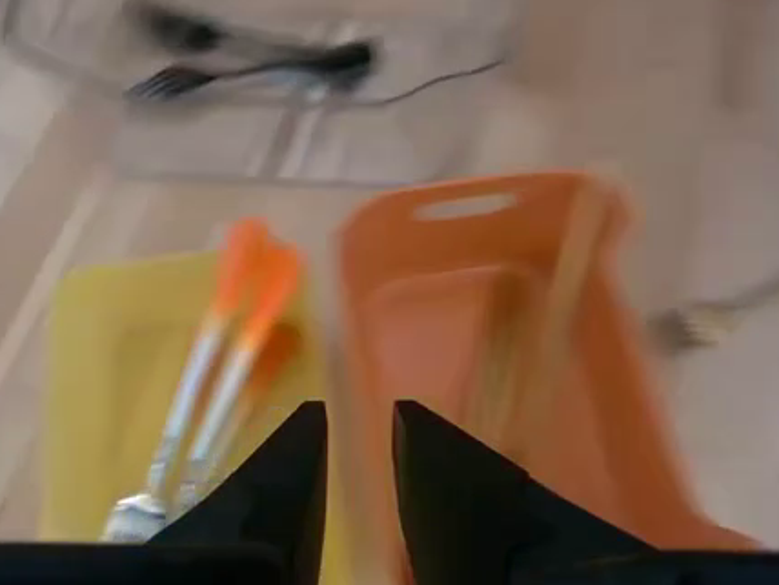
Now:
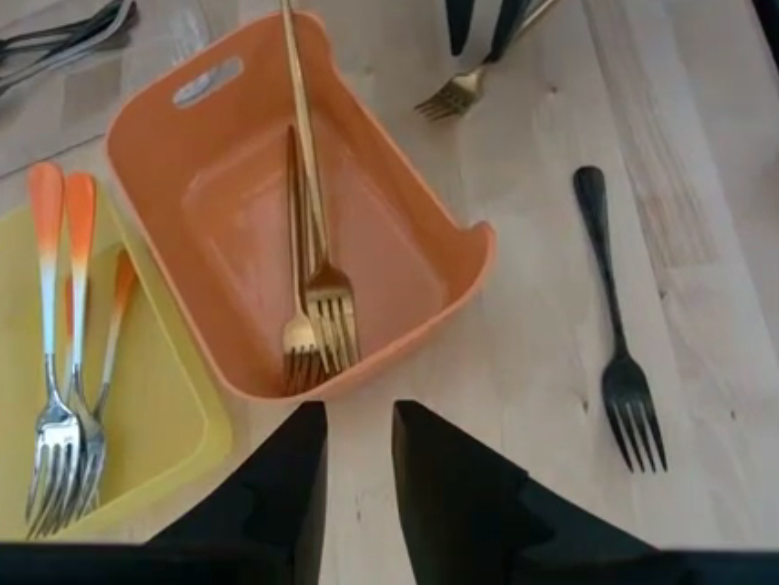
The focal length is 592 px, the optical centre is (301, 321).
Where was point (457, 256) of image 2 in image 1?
[671, 532]
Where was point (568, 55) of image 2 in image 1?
out of view
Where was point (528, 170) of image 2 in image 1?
[749, 444]
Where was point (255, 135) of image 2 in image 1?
[471, 267]
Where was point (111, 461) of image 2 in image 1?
hidden
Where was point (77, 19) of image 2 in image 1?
[307, 41]
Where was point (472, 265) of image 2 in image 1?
hidden
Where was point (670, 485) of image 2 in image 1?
out of view
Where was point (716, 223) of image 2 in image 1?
out of view
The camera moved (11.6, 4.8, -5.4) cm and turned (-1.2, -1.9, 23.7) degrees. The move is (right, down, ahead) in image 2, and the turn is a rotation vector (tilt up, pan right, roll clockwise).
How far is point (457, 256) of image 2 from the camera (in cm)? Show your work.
Same point in image 1: (671, 532)
Lens distortion: small
Without the rotation = (671, 532) rotated by (1.2, 1.9, -23.7) degrees = (749, 350)
Shift in x = 749 − 457 = 292 px
Pixels from centre = 749 − 301 = 448 px
Depth = (focal length × move right − pixels from centre × move ahead) ÷ shift = (592 × 11.6 − 448 × (-5.4)) ÷ 292 = (6867.2 − (-2419.2)) ÷ 292 = 9286.4 ÷ 292 = 31.8 cm
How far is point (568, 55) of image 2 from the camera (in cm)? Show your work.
Same point in image 1: out of view, so can't triangulate
Estimated depth ≈ 37.6 cm
